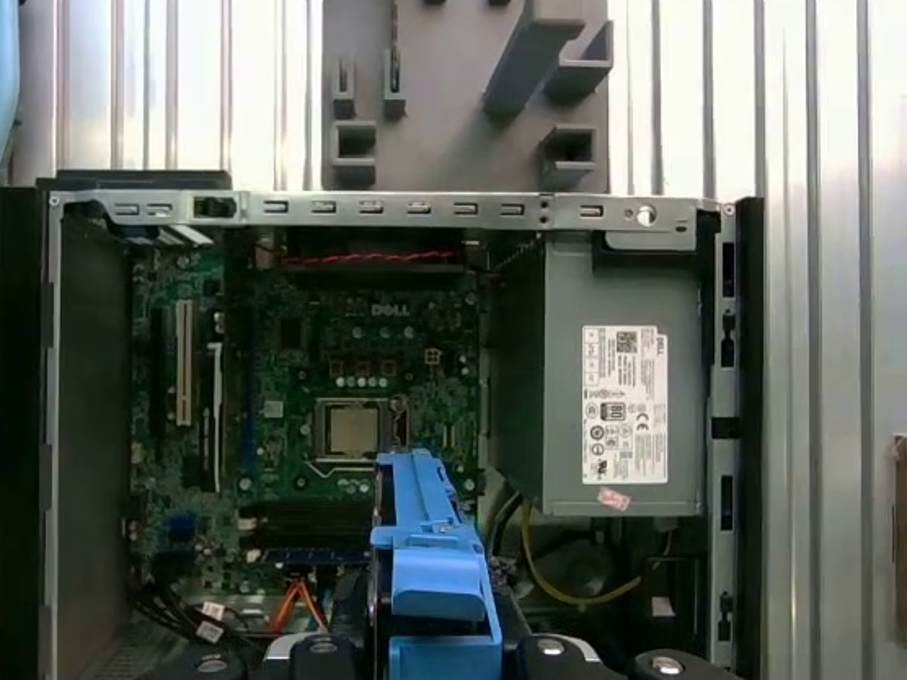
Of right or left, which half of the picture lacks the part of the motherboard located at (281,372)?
right
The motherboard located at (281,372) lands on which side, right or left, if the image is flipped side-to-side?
right
